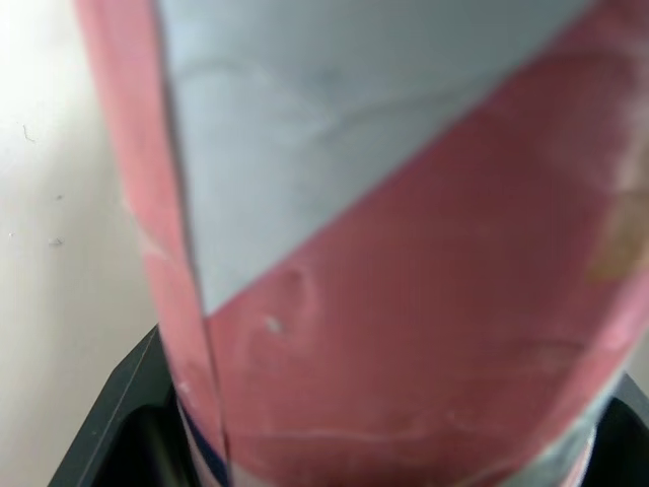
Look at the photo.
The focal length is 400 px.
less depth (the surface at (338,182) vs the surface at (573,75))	The surface at (338,182).
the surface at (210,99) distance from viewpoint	0.054 metres.
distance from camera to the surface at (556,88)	0.067 metres.
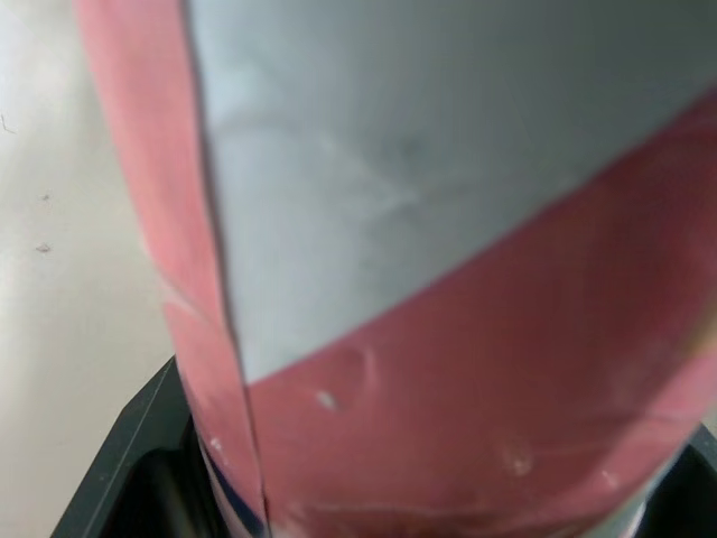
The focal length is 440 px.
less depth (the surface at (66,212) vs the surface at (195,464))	The surface at (195,464).
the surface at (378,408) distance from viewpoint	0.073 metres.
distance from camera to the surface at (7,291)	0.126 metres.
